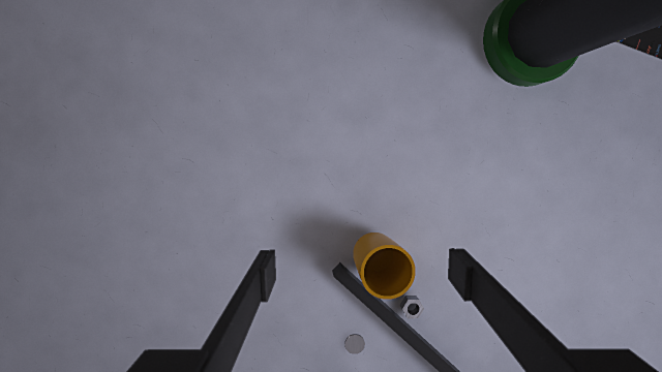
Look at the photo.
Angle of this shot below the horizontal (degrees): 84
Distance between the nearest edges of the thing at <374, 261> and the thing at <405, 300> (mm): 33
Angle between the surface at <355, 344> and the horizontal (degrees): 0
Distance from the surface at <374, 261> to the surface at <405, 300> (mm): 49
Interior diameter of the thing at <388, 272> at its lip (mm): 41
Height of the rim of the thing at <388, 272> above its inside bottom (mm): 56
